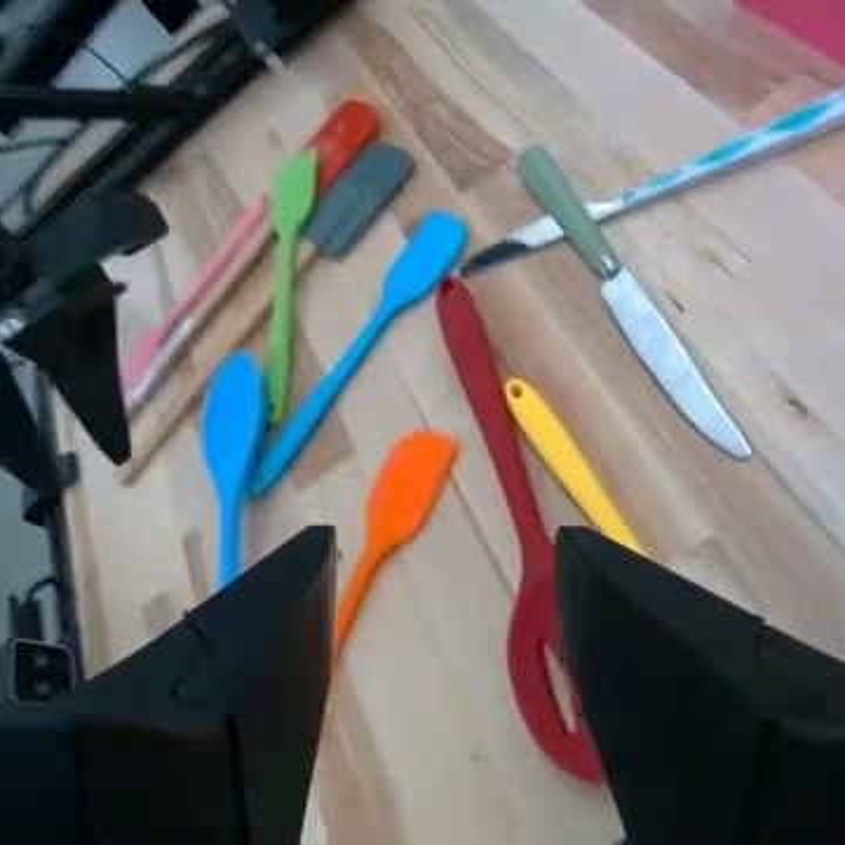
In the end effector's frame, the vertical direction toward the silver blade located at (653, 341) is down.
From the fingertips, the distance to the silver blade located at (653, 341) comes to 28.6 cm.
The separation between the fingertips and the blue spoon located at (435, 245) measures 37.5 cm.
